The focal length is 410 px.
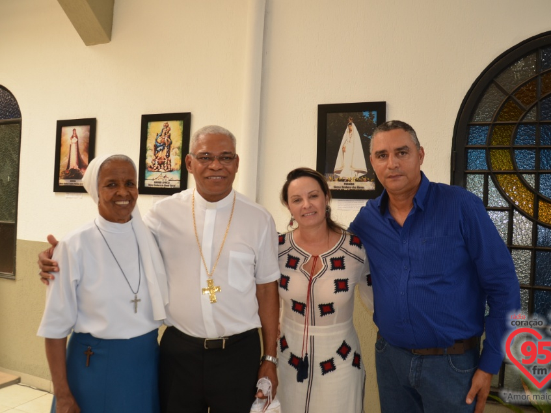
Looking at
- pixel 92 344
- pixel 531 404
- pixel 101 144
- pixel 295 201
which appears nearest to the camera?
pixel 92 344

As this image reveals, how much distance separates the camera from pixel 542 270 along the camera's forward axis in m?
2.60

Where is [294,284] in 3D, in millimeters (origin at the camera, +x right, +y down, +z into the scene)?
(93, 380, 2000)

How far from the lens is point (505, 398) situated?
2.64 metres

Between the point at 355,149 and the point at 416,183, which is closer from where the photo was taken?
the point at 416,183

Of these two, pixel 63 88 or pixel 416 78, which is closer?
pixel 416 78

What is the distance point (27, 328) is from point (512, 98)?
194 inches

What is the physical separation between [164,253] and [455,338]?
1337 mm

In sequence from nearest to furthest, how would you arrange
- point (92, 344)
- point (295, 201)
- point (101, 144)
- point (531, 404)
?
point (92, 344), point (295, 201), point (531, 404), point (101, 144)

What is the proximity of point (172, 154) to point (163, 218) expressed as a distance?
178 centimetres

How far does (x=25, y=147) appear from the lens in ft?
14.6

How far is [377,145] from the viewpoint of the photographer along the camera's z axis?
1835mm

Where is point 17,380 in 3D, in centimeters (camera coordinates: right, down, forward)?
(-142, 96, 231)

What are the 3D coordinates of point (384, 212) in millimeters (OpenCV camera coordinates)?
(518, 28, 1944)

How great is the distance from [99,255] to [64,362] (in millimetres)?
436

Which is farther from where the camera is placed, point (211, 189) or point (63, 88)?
point (63, 88)

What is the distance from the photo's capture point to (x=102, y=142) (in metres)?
4.03

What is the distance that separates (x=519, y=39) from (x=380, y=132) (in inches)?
60.5

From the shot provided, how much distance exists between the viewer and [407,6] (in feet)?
9.48

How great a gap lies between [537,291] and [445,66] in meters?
1.61

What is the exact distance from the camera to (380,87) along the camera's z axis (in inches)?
117

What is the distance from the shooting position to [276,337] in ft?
6.63

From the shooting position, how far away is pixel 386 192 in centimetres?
195
